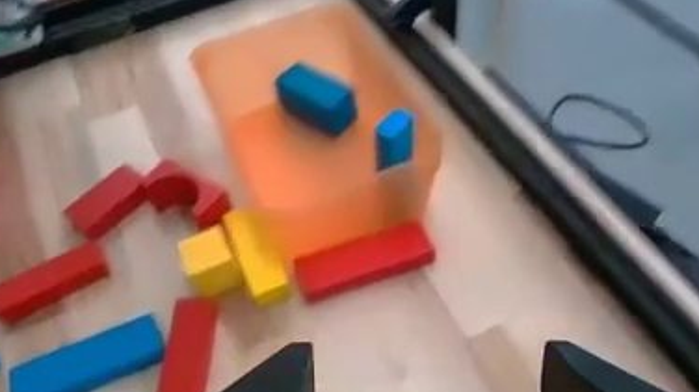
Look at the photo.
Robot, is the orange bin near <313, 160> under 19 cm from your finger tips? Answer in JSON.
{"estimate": false}

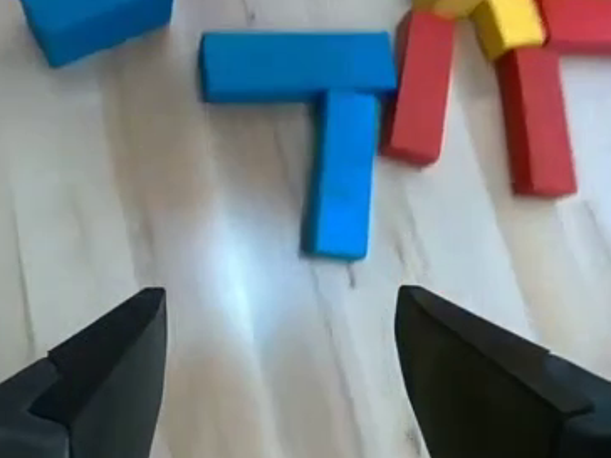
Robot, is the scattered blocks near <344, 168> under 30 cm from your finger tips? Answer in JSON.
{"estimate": true}

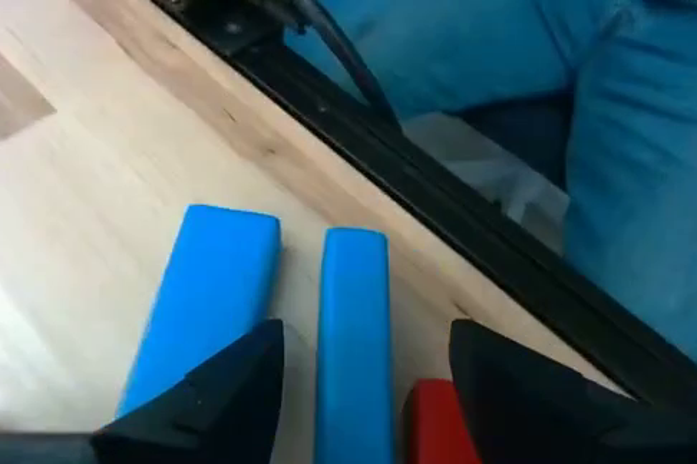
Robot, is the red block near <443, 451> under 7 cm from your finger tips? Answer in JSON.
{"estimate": true}

